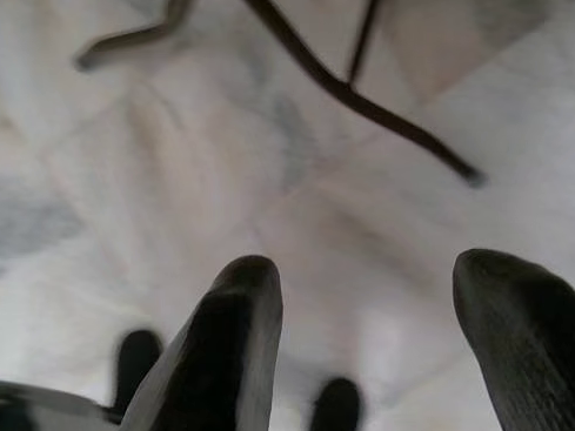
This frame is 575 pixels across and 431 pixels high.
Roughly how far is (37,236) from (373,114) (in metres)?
0.52

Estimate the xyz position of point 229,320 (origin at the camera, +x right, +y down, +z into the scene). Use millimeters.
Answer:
(-8, 15, 68)

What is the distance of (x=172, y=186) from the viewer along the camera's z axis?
0.71 meters

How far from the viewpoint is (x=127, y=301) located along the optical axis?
686 mm

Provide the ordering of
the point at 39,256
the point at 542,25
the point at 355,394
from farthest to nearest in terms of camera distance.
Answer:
the point at 542,25
the point at 39,256
the point at 355,394

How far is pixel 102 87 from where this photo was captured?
79.1 centimetres

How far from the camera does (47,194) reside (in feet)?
2.42

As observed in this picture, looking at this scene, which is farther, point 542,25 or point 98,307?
point 542,25

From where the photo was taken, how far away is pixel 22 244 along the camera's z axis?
72.4cm

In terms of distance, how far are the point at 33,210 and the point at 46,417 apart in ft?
1.42

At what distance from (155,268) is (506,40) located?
0.69 meters

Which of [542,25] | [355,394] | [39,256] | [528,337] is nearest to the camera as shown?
[528,337]

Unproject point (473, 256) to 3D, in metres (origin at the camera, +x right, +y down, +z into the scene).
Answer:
(0.038, 0.008, 0.094)

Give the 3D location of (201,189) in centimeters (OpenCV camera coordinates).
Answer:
(-12.4, -3.7, 70.6)

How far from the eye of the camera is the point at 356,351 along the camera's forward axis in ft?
2.10

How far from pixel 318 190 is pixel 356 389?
0.922ft

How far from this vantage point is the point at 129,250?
0.70m

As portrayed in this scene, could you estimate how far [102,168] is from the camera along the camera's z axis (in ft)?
2.42

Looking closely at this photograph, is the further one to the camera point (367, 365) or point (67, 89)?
point (67, 89)

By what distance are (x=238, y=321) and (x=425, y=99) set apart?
0.75 m

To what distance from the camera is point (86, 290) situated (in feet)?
2.29

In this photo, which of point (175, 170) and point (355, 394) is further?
point (175, 170)

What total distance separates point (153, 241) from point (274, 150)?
0.717 ft
